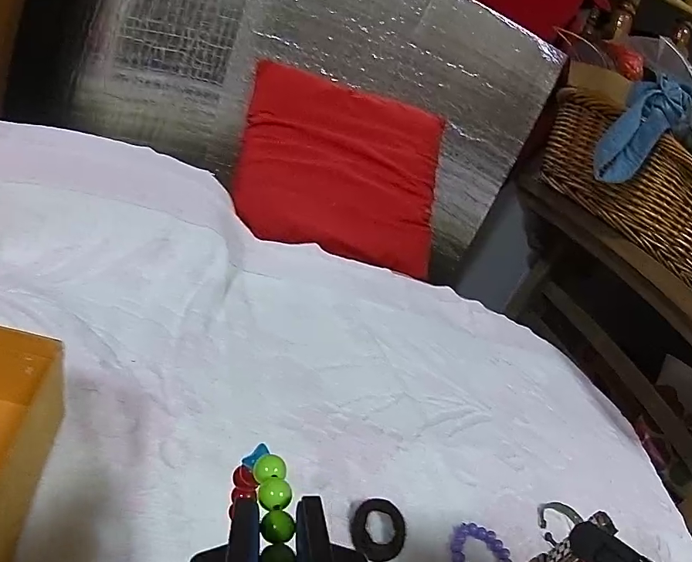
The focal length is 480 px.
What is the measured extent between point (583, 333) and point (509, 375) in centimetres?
60.1

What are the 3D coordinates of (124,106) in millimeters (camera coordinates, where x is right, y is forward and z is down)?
(-447, 898, -399)

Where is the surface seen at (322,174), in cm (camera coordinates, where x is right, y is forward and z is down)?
(-3.8, 85.3, -19.6)

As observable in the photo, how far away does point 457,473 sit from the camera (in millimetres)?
374

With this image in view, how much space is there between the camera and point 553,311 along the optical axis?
123.1 cm

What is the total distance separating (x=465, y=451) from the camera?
405mm

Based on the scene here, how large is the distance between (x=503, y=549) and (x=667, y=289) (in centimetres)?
59.9

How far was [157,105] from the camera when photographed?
2.995 ft

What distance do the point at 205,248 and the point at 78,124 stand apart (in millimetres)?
629

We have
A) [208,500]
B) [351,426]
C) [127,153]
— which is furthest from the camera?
[127,153]

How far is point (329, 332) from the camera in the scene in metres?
0.509

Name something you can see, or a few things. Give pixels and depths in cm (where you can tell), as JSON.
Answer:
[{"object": "orange box", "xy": [5, 501], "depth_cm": 15.5}, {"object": "foil panel", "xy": [348, 53], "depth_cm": 93.0}, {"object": "black ring", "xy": [381, 529]}, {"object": "wicker basket", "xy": [649, 192], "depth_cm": 73.8}, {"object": "red cushion", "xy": [340, 165], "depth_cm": 87.5}]

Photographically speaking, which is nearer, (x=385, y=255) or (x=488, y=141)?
(x=385, y=255)

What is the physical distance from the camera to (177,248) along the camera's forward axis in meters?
0.510

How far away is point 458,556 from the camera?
0.295 m

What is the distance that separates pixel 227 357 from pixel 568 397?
20.55 inches

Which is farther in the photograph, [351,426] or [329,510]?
[351,426]

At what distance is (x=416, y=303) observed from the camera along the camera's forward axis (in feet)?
2.302
